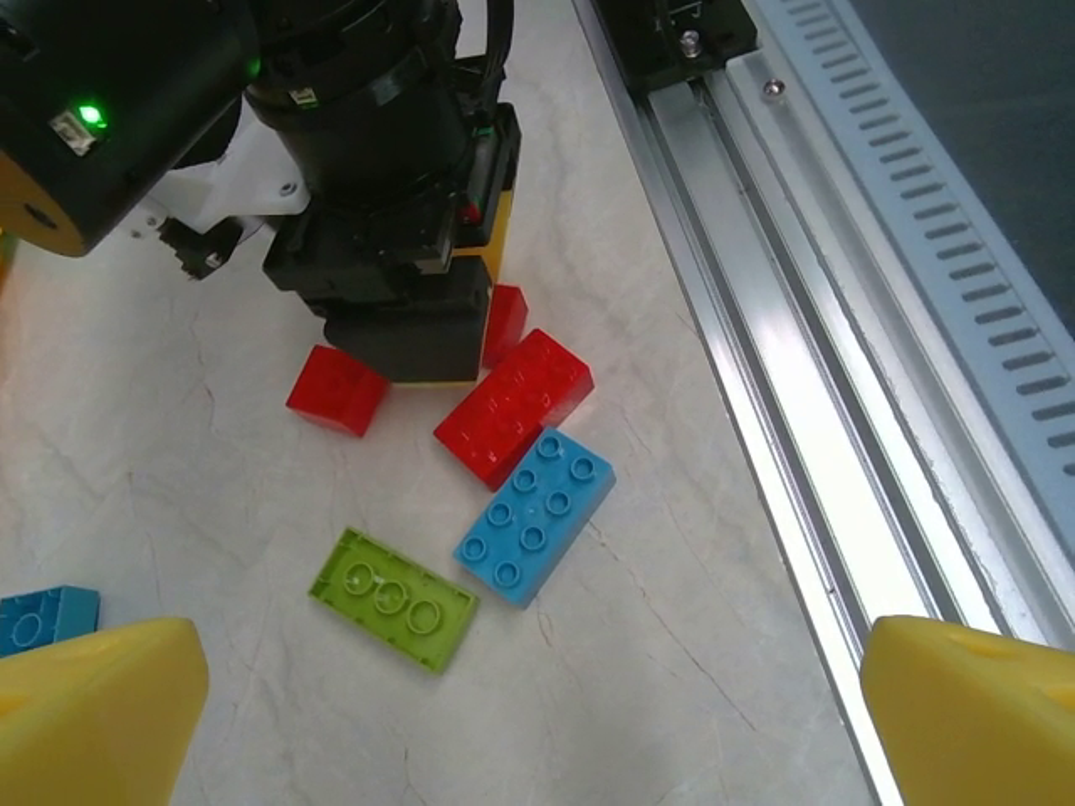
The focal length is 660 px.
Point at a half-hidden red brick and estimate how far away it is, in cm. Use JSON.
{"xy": [501, 321], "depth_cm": 28.1}
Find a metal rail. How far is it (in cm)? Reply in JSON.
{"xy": [807, 336], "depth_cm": 27.5}
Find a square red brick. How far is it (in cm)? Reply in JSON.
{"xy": [338, 392], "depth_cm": 28.5}
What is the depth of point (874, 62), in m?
0.32
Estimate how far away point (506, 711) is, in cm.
24.2
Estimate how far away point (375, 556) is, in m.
0.27
